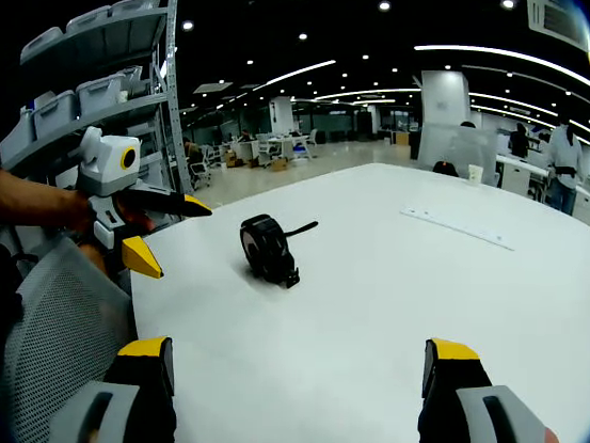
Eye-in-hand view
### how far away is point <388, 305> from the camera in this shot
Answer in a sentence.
From the viewpoint of this photo, point <388, 305> is 248 millimeters away.

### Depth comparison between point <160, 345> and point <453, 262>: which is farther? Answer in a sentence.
Given point <160, 345> and point <453, 262>, the farther one from the lens is point <453, 262>.

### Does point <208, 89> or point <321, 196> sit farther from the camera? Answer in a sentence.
Out of point <208, 89> and point <321, 196>, the one further from the camera is point <208, 89>.

